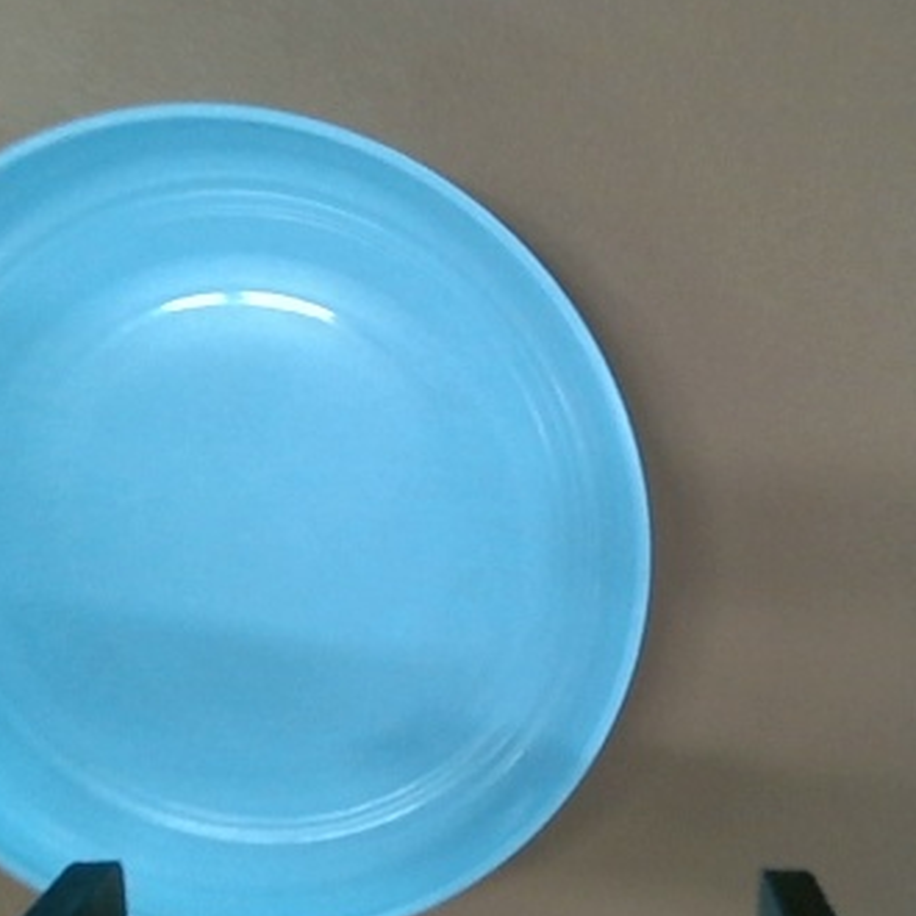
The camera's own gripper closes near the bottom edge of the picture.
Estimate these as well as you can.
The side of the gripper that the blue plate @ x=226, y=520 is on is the left.
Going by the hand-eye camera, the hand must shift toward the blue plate up.
